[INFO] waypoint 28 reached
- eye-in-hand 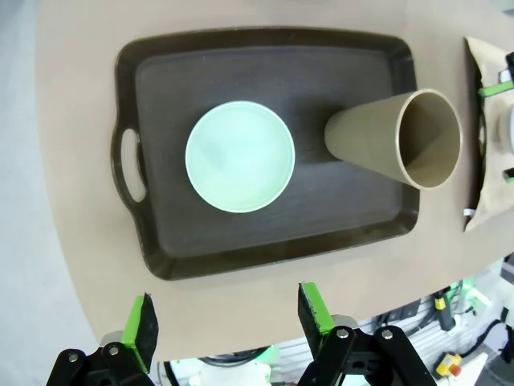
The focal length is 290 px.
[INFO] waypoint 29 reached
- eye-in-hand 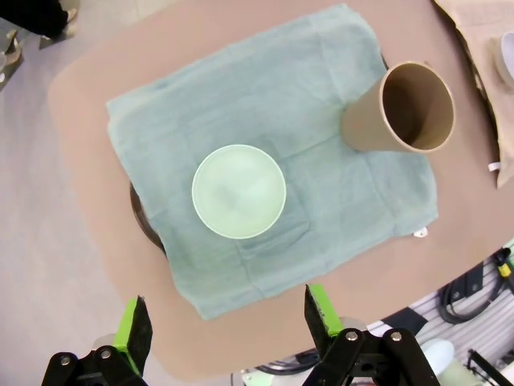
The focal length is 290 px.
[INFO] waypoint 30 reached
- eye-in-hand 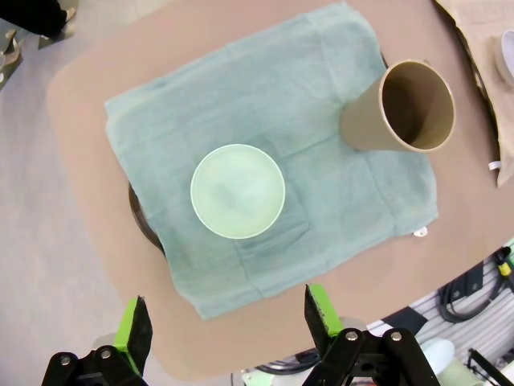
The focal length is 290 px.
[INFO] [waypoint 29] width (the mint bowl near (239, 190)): 117 millimetres
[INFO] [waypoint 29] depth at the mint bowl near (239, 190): 394 millimetres
